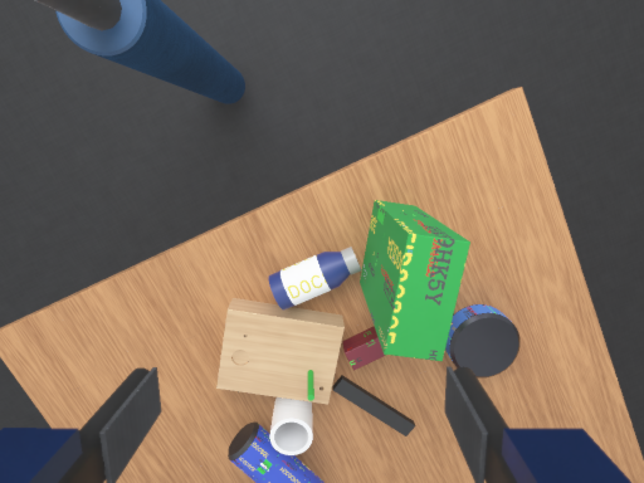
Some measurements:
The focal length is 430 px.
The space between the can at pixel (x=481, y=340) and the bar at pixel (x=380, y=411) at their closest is 10.0 centimeters.
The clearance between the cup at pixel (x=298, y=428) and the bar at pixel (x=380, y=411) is 3.3 centimeters.
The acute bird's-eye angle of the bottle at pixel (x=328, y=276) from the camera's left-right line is 24°.
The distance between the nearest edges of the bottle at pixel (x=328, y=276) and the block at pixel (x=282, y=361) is 0.6 centimeters.
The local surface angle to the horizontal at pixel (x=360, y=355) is 1°.
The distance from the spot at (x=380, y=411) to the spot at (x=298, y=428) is 10.7 centimeters.
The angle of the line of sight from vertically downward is 14°.
